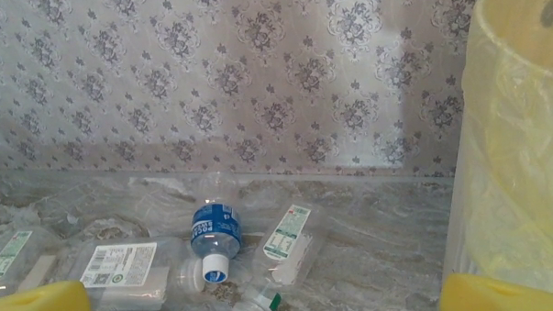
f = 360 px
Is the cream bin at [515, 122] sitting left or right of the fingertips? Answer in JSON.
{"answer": "right"}
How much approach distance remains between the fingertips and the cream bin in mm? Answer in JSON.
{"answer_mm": 94}
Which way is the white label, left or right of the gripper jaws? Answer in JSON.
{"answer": "left"}
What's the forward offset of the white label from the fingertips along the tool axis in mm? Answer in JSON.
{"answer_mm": 258}
